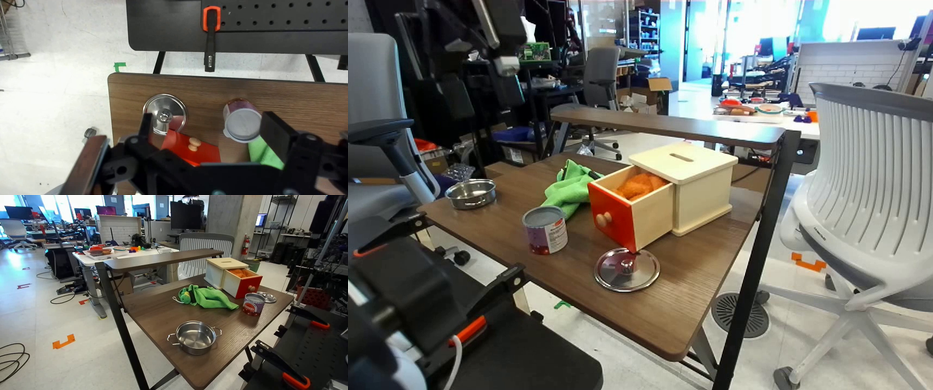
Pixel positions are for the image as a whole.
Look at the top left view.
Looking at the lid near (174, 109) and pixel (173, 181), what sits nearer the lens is pixel (173, 181).
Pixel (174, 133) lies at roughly 42 centimeters from the camera.
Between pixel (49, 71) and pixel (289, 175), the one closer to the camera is pixel (289, 175).
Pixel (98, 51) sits 118 centimeters from the camera.
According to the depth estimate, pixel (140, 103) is 43 centimeters from the camera.
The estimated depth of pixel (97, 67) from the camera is 121 centimeters.
